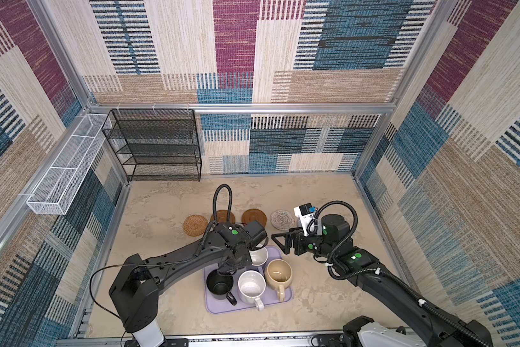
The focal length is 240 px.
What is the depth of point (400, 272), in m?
0.956
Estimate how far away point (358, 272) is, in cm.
56.2
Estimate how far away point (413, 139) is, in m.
0.875
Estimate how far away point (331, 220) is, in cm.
62.9
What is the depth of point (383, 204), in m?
1.069
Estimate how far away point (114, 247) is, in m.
0.998
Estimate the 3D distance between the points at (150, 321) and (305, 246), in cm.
45.0
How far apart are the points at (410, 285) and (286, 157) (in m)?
0.727
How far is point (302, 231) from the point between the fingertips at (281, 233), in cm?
10.2
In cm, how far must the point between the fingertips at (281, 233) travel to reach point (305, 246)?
11.2
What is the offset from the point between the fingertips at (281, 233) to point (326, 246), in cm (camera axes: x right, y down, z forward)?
9.5, 1.5, -14.1
